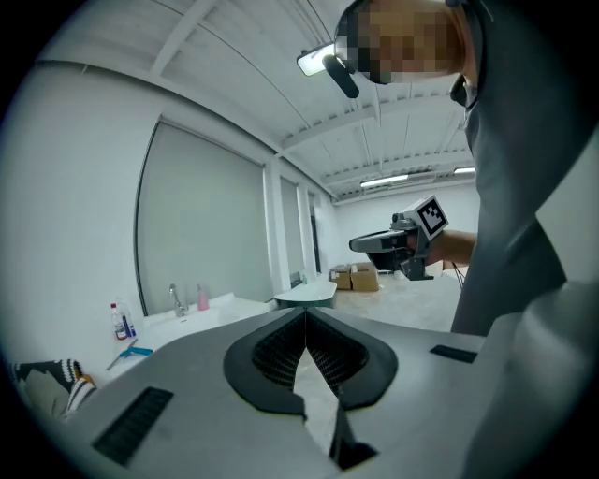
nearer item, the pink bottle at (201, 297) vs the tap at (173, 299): the tap
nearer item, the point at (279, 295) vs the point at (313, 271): the point at (279, 295)
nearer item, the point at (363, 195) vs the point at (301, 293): the point at (301, 293)
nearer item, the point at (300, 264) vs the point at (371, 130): the point at (371, 130)
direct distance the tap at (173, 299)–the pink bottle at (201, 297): 0.2 m
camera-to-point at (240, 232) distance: 1.6 m
